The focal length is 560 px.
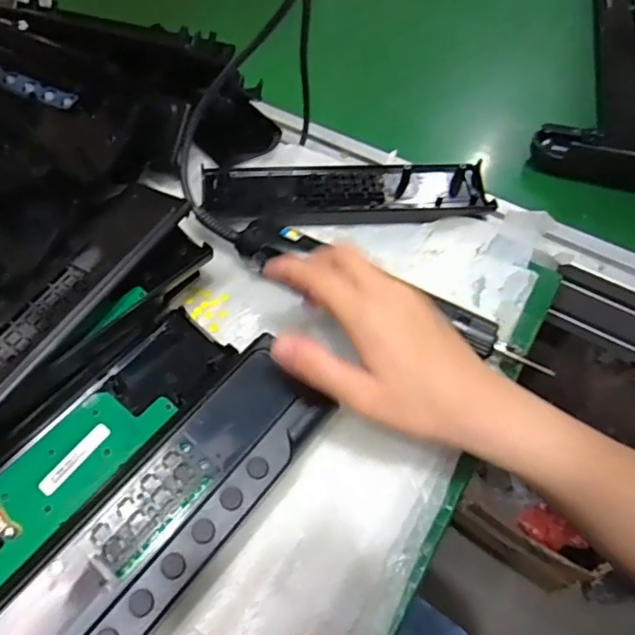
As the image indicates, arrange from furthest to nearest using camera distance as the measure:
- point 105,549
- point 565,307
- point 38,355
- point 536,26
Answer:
1. point 536,26
2. point 565,307
3. point 38,355
4. point 105,549

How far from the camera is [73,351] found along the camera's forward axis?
363 mm

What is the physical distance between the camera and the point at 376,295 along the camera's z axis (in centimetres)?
30.5

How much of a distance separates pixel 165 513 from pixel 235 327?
0.473 ft

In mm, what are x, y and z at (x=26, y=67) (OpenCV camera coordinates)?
(-249, -214, 451)

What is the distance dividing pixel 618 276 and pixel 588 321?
0.179 feet

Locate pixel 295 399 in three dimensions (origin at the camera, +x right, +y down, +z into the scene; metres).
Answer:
(-0.014, 0.049, 0.342)

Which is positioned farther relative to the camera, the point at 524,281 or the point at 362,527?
the point at 524,281

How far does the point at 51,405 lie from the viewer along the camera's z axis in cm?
36.3

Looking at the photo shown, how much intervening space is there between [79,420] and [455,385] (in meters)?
0.235

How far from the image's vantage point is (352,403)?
0.302m

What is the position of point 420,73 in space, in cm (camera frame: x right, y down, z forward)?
(16.2, -38.9, 86.8)

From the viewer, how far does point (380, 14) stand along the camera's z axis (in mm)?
909

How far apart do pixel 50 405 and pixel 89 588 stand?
0.412ft

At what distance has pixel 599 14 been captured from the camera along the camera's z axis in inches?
25.76

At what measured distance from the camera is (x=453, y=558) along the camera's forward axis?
1.068 m

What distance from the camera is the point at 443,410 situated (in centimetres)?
29.8

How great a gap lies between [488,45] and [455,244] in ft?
1.565

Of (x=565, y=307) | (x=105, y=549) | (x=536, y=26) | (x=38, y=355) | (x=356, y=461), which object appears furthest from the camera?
(x=536, y=26)

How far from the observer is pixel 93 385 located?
1.249 ft

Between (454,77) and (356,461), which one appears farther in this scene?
(454,77)

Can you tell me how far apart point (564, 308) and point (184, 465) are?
0.357 meters

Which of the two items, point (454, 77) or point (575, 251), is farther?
point (454, 77)
